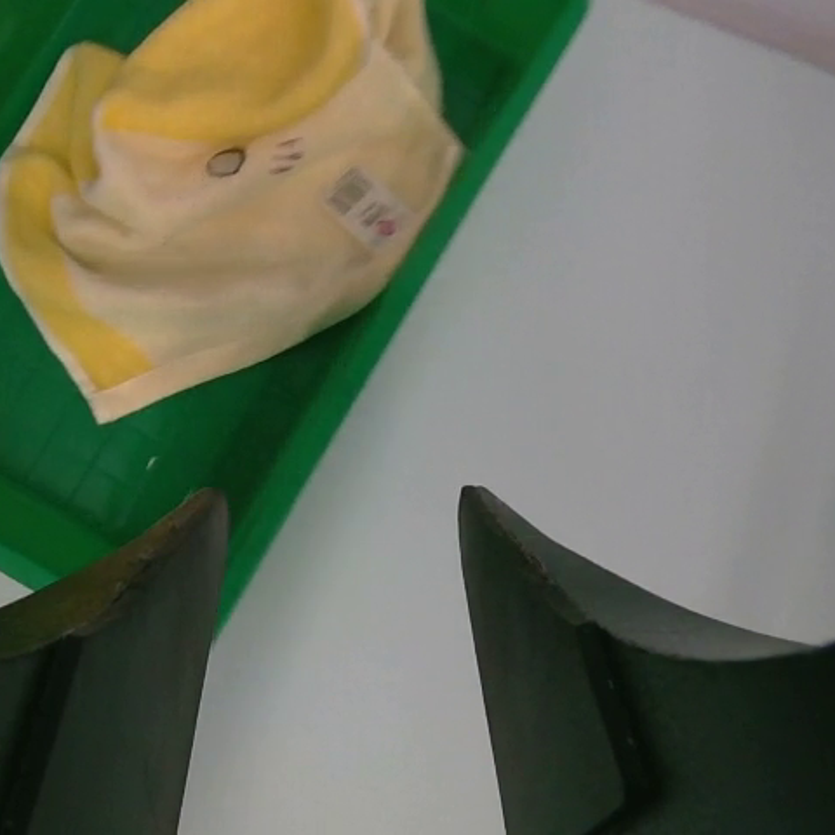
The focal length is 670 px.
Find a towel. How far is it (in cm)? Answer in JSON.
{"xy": [213, 192], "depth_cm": 30.3}
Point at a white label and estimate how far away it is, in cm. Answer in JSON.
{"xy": [367, 209], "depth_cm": 33.5}
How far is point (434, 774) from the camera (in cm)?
35.2
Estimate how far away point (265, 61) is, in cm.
30.2
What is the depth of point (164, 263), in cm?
33.1
